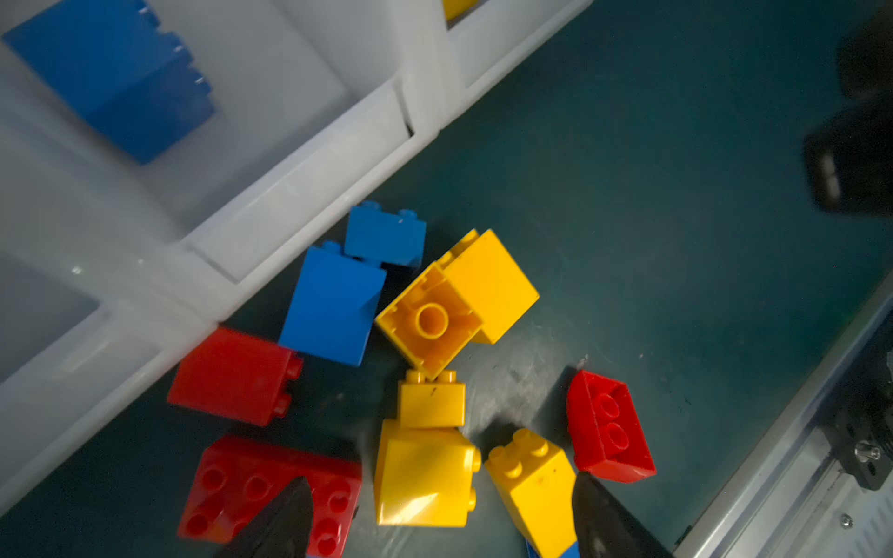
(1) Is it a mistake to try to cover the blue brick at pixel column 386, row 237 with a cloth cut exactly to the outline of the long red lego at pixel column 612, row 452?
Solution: No
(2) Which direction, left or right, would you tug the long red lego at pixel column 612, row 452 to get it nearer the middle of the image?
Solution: Left
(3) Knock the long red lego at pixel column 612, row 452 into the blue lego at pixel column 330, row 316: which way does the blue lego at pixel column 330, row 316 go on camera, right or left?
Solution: Left
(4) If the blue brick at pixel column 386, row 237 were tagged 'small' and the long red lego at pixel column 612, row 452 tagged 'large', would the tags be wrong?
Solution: No
